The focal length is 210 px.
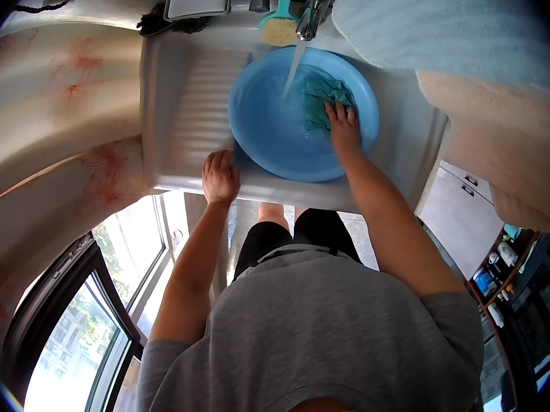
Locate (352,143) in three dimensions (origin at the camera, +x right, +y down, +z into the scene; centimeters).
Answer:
(19.5, -15.6, 48.8)

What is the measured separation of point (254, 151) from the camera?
538 millimetres

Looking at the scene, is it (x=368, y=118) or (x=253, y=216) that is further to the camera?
(x=253, y=216)

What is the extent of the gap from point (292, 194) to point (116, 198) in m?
0.416

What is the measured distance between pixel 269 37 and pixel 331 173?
413 mm

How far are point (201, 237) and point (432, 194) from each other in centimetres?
146.5

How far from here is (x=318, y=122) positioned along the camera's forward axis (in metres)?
0.557

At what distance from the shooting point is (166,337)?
218 millimetres

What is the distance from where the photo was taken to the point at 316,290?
0.766 feet

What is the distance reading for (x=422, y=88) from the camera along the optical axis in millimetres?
192

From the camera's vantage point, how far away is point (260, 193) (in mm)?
539

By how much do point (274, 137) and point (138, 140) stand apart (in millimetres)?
370

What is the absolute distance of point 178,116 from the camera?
1.636ft

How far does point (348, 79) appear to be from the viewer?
46.9cm

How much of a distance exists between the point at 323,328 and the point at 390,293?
0.086m

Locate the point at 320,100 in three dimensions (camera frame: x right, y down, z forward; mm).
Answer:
(130, -301, 542)

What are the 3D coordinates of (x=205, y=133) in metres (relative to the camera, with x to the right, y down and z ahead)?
(-0.190, -0.198, 0.534)

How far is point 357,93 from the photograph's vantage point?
475mm

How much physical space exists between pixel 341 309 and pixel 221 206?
0.366 m
